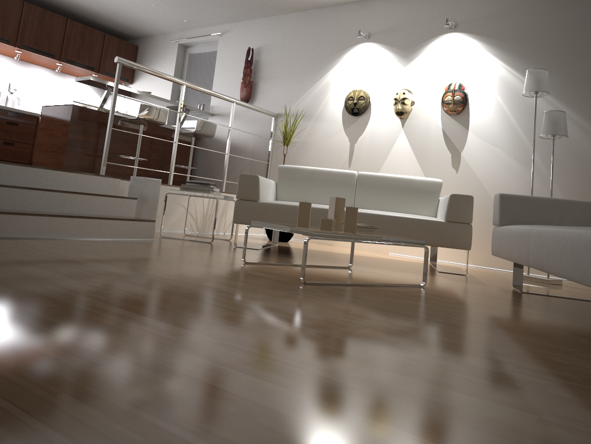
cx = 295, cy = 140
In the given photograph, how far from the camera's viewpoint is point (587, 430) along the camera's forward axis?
0.92m

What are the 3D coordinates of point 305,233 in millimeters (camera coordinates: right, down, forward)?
(49, 451, 2475)

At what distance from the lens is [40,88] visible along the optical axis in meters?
7.48

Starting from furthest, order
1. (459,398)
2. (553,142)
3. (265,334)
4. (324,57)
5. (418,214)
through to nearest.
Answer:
(324,57), (418,214), (553,142), (265,334), (459,398)

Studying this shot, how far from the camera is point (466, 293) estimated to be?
8.69ft

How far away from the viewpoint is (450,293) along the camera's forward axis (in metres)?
2.61

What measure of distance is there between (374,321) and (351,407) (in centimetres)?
80

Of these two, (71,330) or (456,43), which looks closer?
(71,330)

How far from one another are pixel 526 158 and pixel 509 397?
3.88m

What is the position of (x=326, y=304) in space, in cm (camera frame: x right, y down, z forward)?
(12, 62, 191)

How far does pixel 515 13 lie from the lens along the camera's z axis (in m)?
4.83

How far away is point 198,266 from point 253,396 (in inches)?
69.4

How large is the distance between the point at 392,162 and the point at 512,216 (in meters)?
2.26

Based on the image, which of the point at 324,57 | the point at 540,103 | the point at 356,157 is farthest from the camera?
the point at 324,57

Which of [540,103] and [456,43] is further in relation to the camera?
[456,43]

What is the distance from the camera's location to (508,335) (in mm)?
1702

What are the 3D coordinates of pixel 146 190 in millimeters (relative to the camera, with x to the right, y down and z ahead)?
(-1259, 419, 4283)

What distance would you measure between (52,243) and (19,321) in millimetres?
1836

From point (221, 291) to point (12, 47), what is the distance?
6018 millimetres

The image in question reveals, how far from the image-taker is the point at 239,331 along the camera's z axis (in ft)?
4.47

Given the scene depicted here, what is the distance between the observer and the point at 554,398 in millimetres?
1081

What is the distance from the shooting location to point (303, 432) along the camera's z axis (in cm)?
78

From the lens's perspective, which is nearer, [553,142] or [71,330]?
[71,330]
